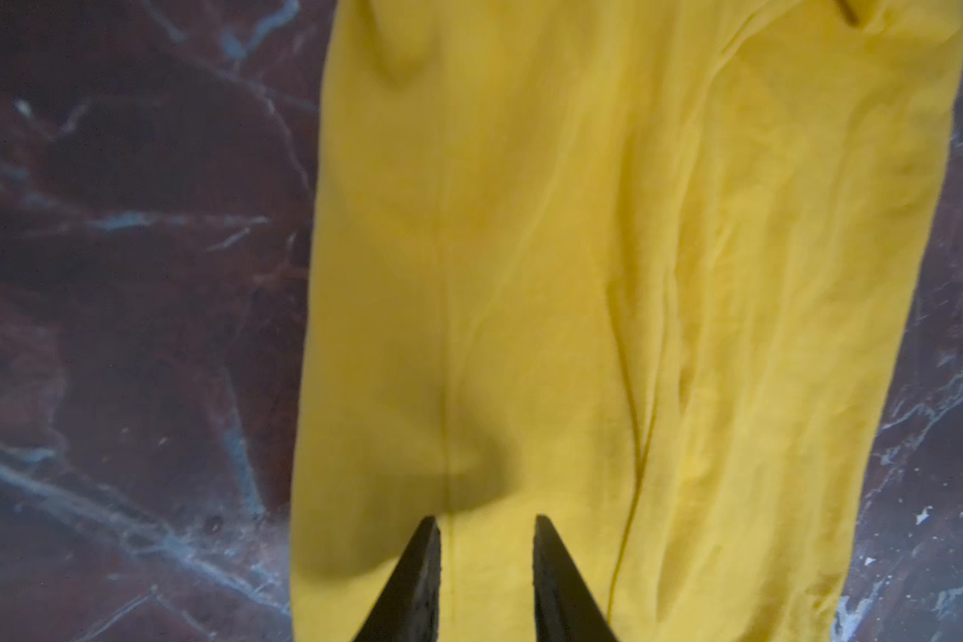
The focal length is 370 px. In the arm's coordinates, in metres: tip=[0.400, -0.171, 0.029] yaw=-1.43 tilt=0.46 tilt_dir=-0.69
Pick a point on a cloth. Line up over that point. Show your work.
Cloth: pixel (627, 199)
Where the gripper would land: (466, 511)
Offset right in the image ≈ 0.046 m
Offset up in the image ≈ 0.081 m
Image right, in the arm's axes = (cos(yaw), sin(yaw)) = (cos(-1.43), sin(-1.43)) = (0.140, -0.990)
Image up, in the arm's axes = (-sin(yaw), cos(yaw)) = (0.990, 0.140)
Move = offset right × image right + offset up × image up = 0.046 × (0.140, -0.990) + 0.081 × (0.990, 0.140) = (0.087, -0.034) m
Goal = tip + move = (0.400, -0.171) + (0.087, -0.034) = (0.487, -0.205) m
Length of the move = √(0.087² + (-0.034)²) = 0.093 m
Lined up before the move (within 0.02 m)? 0.093 ≥ 0.02, so no
